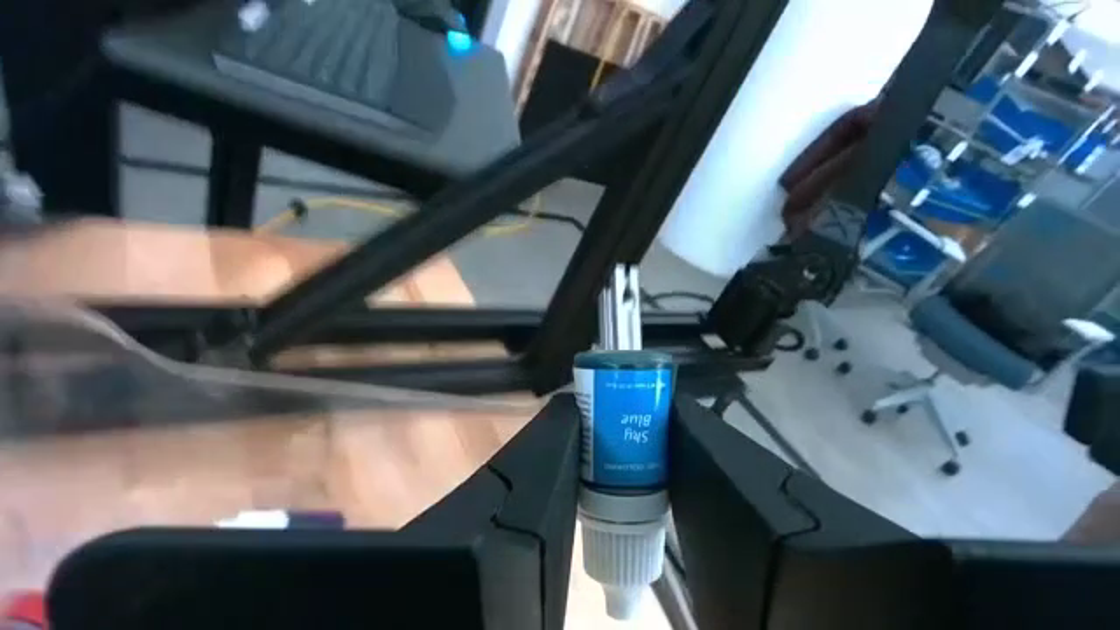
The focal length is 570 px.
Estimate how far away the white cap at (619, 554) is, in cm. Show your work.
Real span ~ 1.3 cm
Endpoints: (584, 553), (663, 556)
Span in the image = sqrt((663 - 584)**2 + (556 - 553)**2) = 79 px
Distance from the camera = focal length * real span / span in the image = 570 * 1.3 / 79 = 9.4 cm
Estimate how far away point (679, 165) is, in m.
0.322
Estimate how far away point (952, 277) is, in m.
2.742
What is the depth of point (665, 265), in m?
3.258
